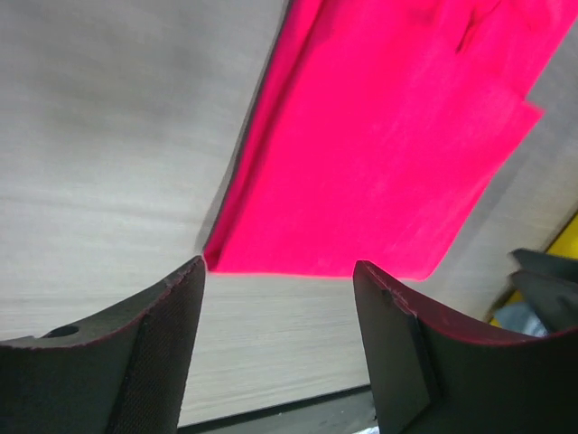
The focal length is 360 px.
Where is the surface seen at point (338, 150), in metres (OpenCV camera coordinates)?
(0.033, -0.047, 0.242)

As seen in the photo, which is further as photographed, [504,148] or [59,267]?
[504,148]

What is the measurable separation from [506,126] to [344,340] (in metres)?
0.269

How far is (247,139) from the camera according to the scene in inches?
8.15

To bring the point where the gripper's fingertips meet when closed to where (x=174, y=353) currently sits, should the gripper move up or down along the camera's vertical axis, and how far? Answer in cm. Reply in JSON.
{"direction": "down", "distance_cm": 2.2}

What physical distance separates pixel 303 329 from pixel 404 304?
0.896 feet

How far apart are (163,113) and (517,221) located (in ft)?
1.463

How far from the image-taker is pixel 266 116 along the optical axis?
20.2cm

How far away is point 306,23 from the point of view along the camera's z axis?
18.8 cm

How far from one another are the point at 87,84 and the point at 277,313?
0.229 m

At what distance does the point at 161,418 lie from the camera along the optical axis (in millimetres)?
93

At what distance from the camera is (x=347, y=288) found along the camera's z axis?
0.347m

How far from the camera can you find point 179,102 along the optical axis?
0.183 meters

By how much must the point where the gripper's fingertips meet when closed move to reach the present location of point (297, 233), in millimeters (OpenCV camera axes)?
(9, -8, 105)

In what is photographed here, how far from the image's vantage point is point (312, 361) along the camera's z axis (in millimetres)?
393

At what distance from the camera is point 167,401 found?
0.098m

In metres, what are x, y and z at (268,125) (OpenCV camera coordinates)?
(-0.012, -0.054, 0.203)

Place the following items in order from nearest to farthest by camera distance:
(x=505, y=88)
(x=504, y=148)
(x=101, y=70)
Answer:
(x=101, y=70) → (x=505, y=88) → (x=504, y=148)

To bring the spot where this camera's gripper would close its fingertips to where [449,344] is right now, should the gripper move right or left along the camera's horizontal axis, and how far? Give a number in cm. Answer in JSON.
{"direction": "right", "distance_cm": 3.2}

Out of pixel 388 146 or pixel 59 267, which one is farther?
pixel 388 146

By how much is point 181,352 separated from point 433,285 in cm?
38.4

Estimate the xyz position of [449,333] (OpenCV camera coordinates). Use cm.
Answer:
(3.1, 2.2, 6.8)

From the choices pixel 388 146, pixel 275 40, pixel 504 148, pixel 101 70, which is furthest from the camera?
pixel 504 148

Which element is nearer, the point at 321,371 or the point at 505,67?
the point at 505,67

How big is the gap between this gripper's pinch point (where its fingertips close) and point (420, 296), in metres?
0.065

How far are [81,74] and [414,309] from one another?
0.167 metres

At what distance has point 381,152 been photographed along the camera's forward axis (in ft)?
0.857
